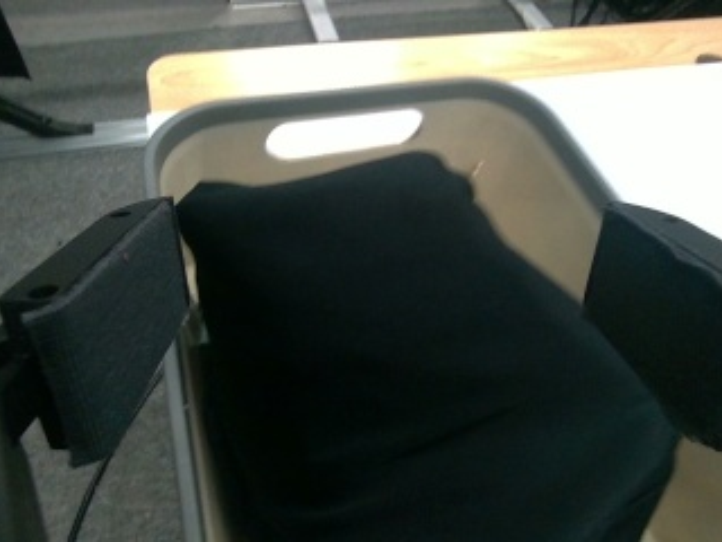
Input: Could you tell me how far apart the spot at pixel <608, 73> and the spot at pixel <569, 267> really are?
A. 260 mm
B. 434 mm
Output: A. 260 mm
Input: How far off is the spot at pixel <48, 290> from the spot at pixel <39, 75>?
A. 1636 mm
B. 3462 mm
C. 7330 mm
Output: A. 1636 mm
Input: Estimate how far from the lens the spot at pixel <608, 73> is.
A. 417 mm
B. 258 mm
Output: A. 417 mm
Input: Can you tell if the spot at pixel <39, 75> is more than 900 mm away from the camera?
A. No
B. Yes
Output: B. Yes
